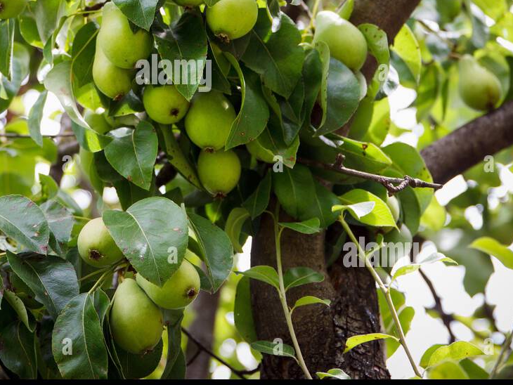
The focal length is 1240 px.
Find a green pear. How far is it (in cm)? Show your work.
Pixel: (135, 319)
Edges: (124, 278), (145, 353)
Size in pixels = √((145 - 124)² + (353 - 278)²) = 78 px
Physical size ≈ 6.7 cm
Depth = focal length × physical size / size in pixels = 1240 × 6.7 / 78 = 106.5 cm
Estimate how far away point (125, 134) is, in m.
1.146
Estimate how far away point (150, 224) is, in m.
1.056
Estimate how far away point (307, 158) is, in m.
1.205
